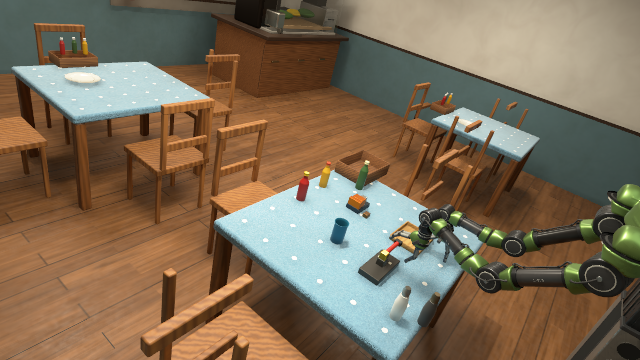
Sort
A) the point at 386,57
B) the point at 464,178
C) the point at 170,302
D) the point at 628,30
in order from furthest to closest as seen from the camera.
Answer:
the point at 386,57 → the point at 628,30 → the point at 464,178 → the point at 170,302

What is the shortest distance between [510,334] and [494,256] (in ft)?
3.10

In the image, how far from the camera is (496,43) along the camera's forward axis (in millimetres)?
5504

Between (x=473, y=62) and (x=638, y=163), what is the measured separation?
8.113 ft

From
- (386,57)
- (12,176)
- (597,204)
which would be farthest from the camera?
(386,57)

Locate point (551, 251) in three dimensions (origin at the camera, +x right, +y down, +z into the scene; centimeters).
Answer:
(233.0, 72.0, 390.4)

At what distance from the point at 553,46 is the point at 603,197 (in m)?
2.12

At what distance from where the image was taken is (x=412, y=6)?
6.08m

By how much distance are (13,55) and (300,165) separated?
11.860 ft

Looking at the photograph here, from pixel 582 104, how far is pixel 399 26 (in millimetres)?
2885

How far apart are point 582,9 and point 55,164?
6.05 m

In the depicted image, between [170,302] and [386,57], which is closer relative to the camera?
[170,302]

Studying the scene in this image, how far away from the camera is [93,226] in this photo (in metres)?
2.75

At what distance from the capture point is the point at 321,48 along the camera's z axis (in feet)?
21.17

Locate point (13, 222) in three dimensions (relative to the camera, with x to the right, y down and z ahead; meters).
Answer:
(-2.063, 0.286, 2.611)

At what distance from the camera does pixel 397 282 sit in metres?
1.82

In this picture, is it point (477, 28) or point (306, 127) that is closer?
point (306, 127)

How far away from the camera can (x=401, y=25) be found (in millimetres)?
6262

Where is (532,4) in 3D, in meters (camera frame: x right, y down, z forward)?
(2.808, -2.319, 5.125)

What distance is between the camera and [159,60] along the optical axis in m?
5.99

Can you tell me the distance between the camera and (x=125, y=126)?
4119 mm

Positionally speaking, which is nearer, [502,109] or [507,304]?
[507,304]

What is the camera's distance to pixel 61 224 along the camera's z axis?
2695mm
